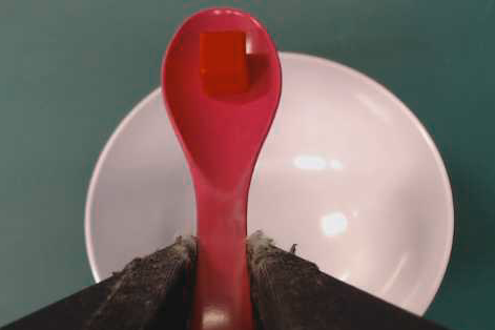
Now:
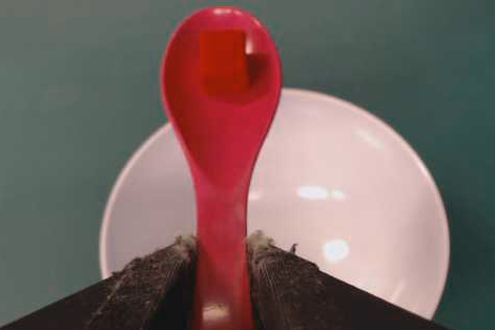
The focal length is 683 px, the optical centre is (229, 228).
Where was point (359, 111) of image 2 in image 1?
[360, 76]
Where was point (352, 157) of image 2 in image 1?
[352, 125]
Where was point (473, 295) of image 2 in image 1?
[478, 271]
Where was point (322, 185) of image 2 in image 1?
[319, 155]
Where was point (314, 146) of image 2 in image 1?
[312, 114]
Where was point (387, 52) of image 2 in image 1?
[390, 14]
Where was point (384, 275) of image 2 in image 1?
[384, 251]
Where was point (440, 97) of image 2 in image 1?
[446, 61]
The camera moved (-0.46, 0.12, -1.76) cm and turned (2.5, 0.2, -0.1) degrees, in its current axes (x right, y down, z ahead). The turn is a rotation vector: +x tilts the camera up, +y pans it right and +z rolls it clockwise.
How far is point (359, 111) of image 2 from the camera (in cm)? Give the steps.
Match in image 1: (360, 76)
Lens distortion: small
With the camera's turn undone = (360, 76) rotated by (-2.5, -0.2, 0.1) degrees = (357, 107)
Shift in y = 107 - 111 = -4 px, too small to triangulate
Estimated depth ~ 32.6 cm
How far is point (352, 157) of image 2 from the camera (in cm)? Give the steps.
Match in image 1: (352, 125)
Lens distortion: small
With the camera's turn undone = (352, 125) rotated by (-2.5, -0.2, 0.1) degrees = (349, 156)
Shift in x = 349 - 352 = -3 px, too small to triangulate
Estimated depth ~ 34.5 cm
